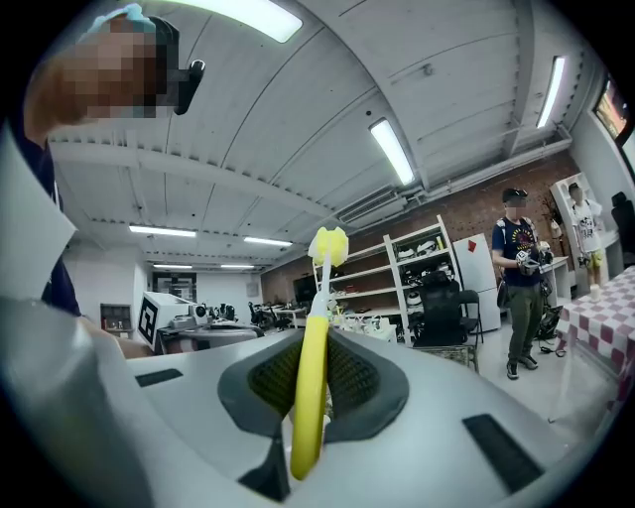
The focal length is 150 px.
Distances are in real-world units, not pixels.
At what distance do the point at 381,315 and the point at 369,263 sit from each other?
1241 mm

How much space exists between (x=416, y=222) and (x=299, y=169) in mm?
2486

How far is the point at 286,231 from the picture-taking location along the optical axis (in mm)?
3743

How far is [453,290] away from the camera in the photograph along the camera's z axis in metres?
1.350

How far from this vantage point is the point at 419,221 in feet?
8.812

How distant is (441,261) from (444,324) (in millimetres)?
1418

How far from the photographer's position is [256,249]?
4.498 metres

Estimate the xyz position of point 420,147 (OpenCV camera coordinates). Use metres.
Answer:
(1.464, -1.538, 1.625)

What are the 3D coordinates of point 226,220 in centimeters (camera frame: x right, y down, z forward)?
(-184.0, -67.9, 271.0)

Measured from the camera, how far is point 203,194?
1864 millimetres

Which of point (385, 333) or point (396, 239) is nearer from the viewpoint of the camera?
point (385, 333)

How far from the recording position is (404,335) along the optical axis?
215.0 cm

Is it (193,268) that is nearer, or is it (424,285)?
(424,285)

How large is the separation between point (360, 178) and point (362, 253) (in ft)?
4.757

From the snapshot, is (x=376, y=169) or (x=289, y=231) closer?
(x=376, y=169)

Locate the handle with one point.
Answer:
(310, 397)

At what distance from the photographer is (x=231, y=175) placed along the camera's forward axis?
163.8 cm

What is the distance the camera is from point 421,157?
5.340 feet
